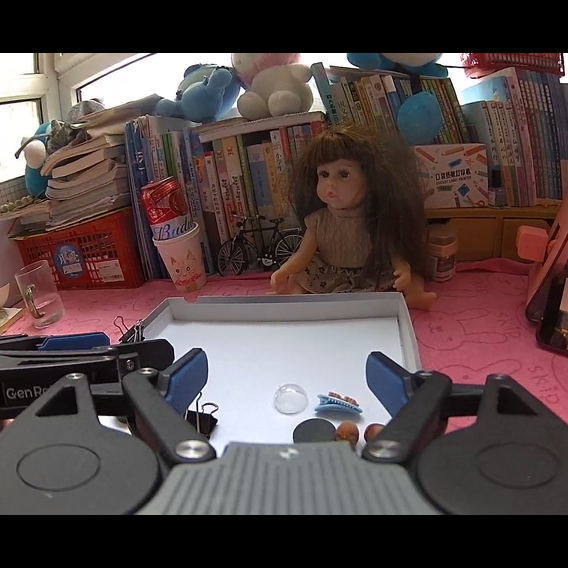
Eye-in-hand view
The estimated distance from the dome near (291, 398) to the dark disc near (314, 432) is 5 cm.
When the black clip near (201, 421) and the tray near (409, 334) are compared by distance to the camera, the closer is the black clip.
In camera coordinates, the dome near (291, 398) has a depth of 28 cm.
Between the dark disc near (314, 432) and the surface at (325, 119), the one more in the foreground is the dark disc near (314, 432).
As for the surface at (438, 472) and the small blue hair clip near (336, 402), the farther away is the small blue hair clip near (336, 402).
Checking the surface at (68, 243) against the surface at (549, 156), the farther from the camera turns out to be the surface at (68, 243).
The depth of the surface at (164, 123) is 51 cm.
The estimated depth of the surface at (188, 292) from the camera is 53 cm.
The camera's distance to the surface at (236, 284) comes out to 53 cm.
